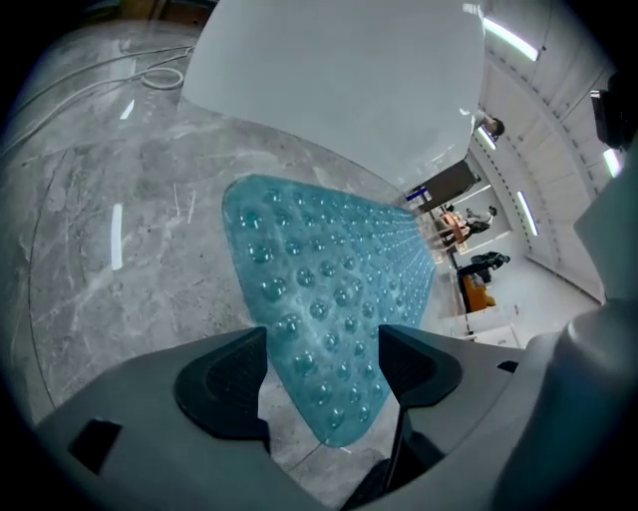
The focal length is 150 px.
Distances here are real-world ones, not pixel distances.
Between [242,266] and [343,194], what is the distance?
279 millimetres

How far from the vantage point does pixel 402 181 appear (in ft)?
2.738

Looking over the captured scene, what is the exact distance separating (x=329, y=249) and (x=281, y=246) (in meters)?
0.080

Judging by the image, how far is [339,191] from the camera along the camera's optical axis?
325 millimetres

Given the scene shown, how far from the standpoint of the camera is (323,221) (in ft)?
0.800

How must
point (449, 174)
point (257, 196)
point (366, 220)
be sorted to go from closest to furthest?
point (257, 196), point (366, 220), point (449, 174)

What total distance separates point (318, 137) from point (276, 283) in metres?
0.381

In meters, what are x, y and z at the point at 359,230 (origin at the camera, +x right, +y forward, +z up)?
(0.079, 0.314, 0.054)

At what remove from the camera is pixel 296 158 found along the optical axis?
268 millimetres

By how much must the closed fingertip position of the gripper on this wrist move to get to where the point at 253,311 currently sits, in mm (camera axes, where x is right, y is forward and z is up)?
(-72, 19, 1)

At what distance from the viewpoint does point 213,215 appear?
133 millimetres

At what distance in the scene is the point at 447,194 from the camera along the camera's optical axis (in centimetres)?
136.3

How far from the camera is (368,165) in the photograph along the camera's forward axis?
0.541m

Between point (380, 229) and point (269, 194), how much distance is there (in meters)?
0.311

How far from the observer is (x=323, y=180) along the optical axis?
0.301 metres

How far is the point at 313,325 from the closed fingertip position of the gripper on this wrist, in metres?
0.064

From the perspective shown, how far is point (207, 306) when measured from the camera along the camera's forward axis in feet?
0.342

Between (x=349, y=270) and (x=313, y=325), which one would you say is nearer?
(x=313, y=325)

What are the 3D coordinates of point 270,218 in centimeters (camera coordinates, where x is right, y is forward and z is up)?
(-6.4, 17.9, 4.7)

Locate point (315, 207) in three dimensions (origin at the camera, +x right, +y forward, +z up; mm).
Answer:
(-11, 244, 81)

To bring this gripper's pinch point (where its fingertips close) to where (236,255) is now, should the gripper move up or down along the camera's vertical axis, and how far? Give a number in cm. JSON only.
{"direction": "up", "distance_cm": 5.4}

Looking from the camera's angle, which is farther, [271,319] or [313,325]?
[313,325]

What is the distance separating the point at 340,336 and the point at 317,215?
18.5 centimetres

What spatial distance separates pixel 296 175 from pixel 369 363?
0.334 meters

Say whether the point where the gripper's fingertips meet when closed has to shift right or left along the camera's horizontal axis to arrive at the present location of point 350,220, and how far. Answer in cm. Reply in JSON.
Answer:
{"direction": "right", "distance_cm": 5.0}

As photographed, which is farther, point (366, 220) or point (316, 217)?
point (366, 220)

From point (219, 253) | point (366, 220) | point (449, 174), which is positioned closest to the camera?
point (219, 253)
